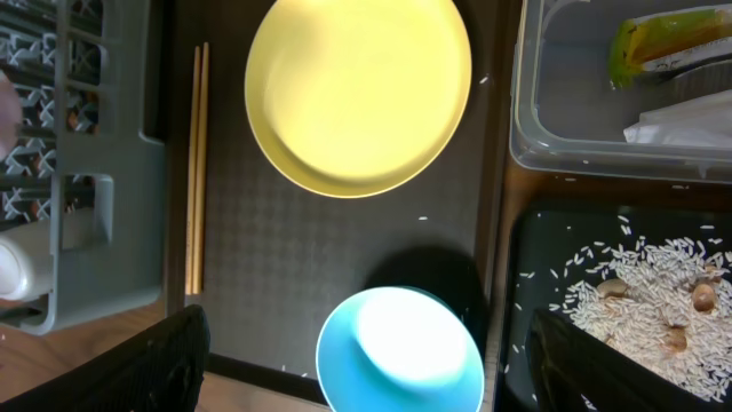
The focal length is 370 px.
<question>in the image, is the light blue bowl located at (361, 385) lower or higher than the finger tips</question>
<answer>lower</answer>
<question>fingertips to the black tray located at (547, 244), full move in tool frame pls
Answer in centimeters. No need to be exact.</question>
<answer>right 13 centimeters, down 7 centimeters, forward 16 centimeters</answer>
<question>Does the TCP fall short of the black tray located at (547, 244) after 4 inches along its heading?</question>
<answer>yes</answer>
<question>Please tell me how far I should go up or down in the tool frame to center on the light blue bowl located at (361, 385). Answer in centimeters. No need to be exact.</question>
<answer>down 18 centimeters</answer>
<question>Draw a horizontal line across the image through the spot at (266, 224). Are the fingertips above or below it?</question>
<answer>below</answer>
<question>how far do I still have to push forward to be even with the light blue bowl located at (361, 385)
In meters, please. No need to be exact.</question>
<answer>0.13 meters</answer>
